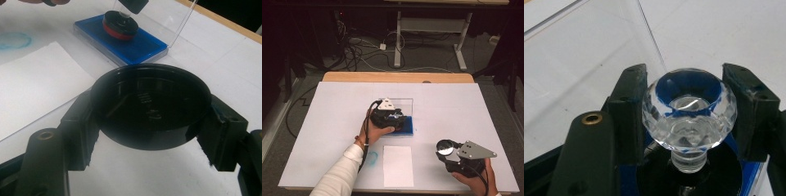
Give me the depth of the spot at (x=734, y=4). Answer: roughly 272 mm
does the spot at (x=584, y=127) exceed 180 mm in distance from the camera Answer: no
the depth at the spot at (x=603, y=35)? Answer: roughly 242 mm
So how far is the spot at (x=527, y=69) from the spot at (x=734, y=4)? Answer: roughly 238 mm
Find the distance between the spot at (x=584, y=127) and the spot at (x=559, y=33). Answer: roughly 200 mm
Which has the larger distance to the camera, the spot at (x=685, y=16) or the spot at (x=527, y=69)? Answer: the spot at (x=685, y=16)
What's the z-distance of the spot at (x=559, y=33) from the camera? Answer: roughly 244 mm
